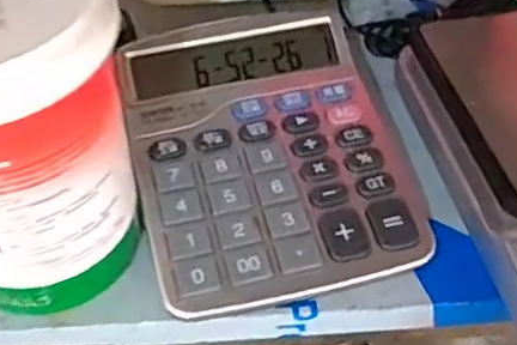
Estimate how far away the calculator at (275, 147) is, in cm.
37.5
